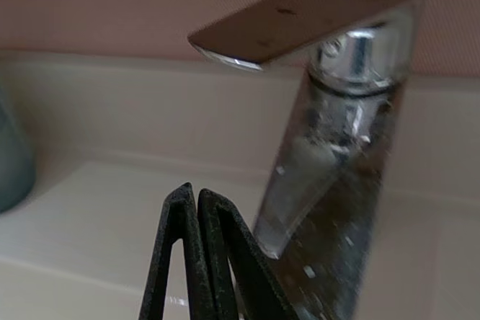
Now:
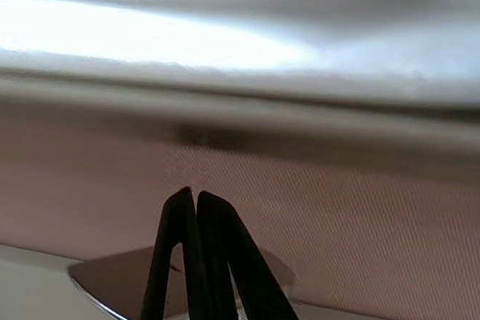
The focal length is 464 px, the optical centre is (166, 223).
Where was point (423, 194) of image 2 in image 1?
out of view
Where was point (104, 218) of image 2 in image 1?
[222, 4]
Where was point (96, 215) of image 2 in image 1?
[214, 1]
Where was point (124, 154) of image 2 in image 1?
out of view
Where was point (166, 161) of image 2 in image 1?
out of view
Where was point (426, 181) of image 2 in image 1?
out of view
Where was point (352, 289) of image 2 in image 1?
out of view
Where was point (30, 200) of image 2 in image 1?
out of view
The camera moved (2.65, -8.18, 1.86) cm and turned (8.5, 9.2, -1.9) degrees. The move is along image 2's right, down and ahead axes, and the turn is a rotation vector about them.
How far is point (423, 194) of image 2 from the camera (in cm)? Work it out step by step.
Same point in image 1: out of view, so can't triangulate
Depth by eye ≈ 19.7 cm
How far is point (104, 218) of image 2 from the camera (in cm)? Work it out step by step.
Same point in image 1: (222, 4)
Lens distortion: small
Without the rotation = (222, 4) rotated by (-8.5, -9.2, 1.9) degrees = (152, 85)
Shift in y = 85 - 218 = -133 px
Pixels from centre = 85 - 223 = -138 px
Depth = (focal length · move down - pixels from centre · move ahead) / shift = (464 · (-8.18) - (-138) · 1.86) / (-133) = (-3795.52 - (-256.68)) / (-133) = -3538.84 / (-133) = 26.6 cm
